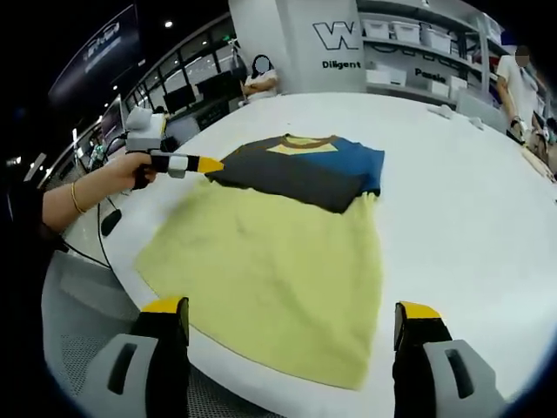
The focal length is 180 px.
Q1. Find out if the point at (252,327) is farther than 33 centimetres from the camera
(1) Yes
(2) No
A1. 2

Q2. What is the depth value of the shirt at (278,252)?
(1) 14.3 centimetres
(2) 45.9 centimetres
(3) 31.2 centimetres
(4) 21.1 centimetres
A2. 4

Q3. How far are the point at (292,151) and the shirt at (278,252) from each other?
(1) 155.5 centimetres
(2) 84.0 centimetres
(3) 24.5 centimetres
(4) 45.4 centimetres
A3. 3

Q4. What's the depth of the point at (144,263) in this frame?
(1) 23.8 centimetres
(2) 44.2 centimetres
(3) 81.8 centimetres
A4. 1

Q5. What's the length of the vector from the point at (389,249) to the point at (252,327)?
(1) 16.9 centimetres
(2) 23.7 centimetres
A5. 1

